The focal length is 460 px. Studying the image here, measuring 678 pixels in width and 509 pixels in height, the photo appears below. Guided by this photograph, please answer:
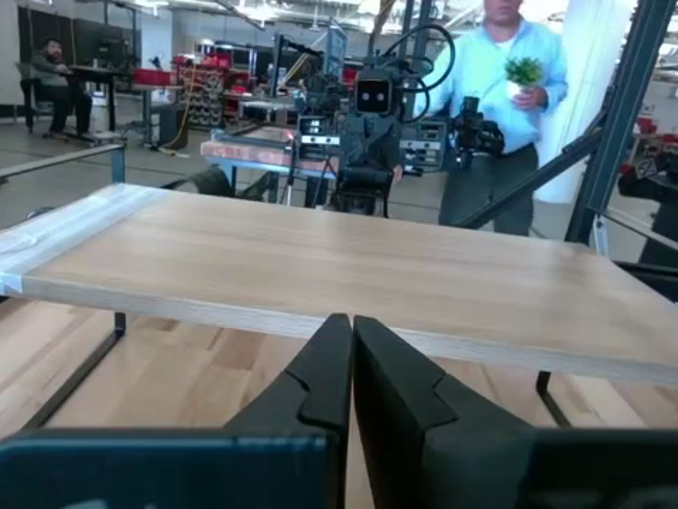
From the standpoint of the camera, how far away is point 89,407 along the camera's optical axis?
33.8 cm

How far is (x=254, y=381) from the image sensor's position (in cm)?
40.2

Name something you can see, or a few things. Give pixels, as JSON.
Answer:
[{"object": "person", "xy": [509, 85]}]

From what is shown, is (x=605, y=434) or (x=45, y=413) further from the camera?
(x=45, y=413)

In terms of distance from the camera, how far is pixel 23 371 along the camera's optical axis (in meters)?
0.366

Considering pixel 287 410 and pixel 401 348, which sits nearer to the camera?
pixel 287 410

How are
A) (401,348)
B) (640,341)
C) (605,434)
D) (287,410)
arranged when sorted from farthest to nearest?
1. (640,341)
2. (401,348)
3. (287,410)
4. (605,434)

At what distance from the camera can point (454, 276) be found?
317 mm

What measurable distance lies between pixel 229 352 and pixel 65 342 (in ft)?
0.500

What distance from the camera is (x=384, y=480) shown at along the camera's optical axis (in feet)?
0.251

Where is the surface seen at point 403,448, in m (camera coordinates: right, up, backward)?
(0.009, -0.029, -0.068)

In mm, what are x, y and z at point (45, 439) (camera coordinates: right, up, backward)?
(-22, -14, -33)

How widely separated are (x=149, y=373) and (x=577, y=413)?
0.384 meters

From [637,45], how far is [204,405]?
27.44 inches

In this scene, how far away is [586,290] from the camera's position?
330 millimetres

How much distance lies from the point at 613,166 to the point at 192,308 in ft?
2.172

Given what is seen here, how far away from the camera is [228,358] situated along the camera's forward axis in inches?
16.85

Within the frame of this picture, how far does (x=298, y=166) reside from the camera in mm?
1973
